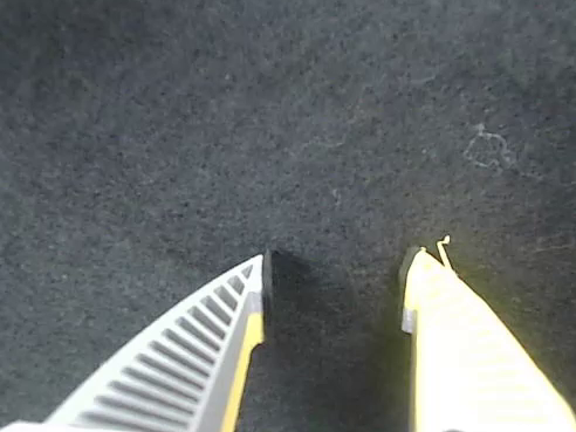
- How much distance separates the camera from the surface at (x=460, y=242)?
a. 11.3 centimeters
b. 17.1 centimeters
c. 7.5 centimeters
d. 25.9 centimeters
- a. 11.3 centimeters
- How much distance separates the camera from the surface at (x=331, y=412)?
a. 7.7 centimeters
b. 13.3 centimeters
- b. 13.3 centimeters
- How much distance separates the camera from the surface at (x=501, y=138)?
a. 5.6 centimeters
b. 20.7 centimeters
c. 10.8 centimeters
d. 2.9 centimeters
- c. 10.8 centimeters
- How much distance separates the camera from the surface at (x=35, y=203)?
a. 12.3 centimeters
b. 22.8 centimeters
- a. 12.3 centimeters
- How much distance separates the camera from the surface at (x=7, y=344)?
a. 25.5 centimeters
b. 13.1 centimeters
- b. 13.1 centimeters
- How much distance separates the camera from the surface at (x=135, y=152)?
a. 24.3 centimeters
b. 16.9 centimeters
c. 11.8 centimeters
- c. 11.8 centimeters
